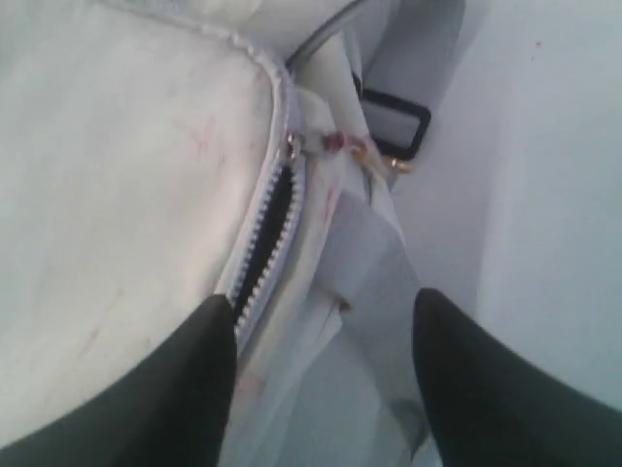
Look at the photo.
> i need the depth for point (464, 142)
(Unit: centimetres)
24.7 centimetres
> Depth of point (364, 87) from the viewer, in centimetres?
26.0 centimetres
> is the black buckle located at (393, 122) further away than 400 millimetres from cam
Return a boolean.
false
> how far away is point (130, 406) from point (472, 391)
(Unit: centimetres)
5.4 centimetres
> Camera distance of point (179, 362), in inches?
3.4 inches
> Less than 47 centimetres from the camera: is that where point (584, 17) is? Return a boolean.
true
